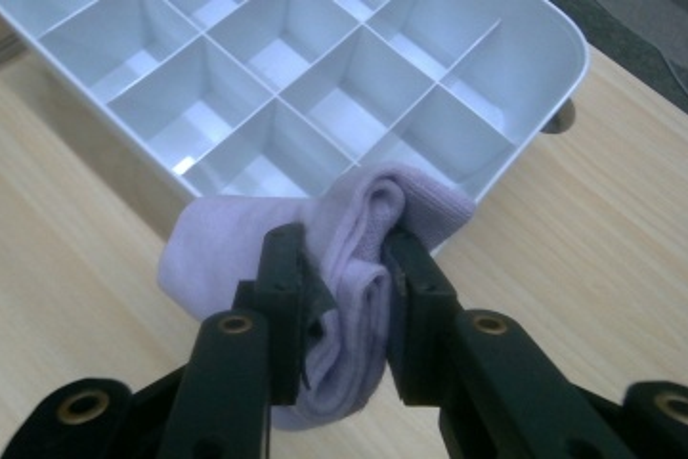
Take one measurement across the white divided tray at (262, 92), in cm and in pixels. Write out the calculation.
Real span ~ 25.7 cm
Opposite edges: (88, 100), (564, 100)
Apparent span = 564 - 88 = 476 px
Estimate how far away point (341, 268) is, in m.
0.083
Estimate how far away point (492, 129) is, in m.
0.252
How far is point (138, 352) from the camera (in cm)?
24.8
